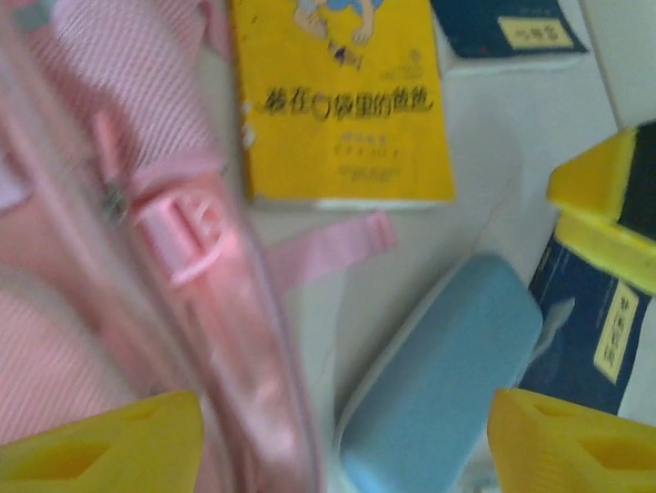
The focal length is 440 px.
<question>How far off is the dark blue book located at <504, 17> from whoever took this picture in m?</question>
<answer>0.373 m.</answer>
<question>For this image, is the camera closer to the bag located at <48, 263> or not, when compared with the grey-blue pencil case located at <437, 396>?</question>
<answer>Yep.</answer>
<question>Find the depth of pixel <599, 306>. Measure in m.</question>
<answer>0.375 m.</answer>
<question>Tell me how far it is between the bag located at <48, 263> and the dark blue book located at <504, 17>. Measure in m.</question>
<answer>0.391 m.</answer>
<question>How far apart are the grey-blue pencil case located at <437, 396> and pixel <142, 365> in real space, point to point in m?</question>
<answer>0.159 m.</answer>
<question>I want to know how far pixel <599, 306> is from pixel <56, 265>. Measure in m.</question>
<answer>0.403 m.</answer>
